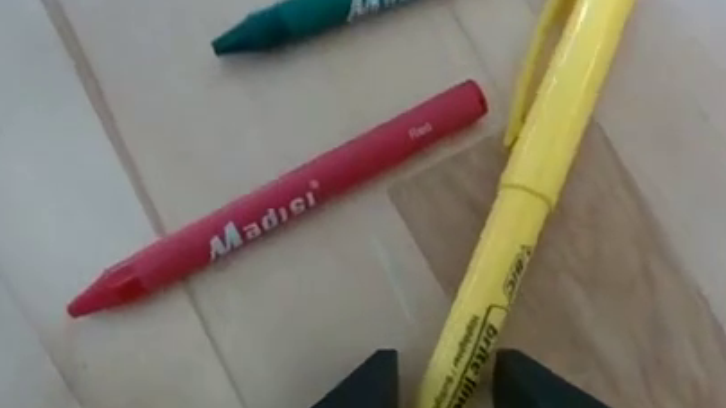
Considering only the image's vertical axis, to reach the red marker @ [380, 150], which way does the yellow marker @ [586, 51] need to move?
Down.
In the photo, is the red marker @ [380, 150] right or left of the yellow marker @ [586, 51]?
Left.
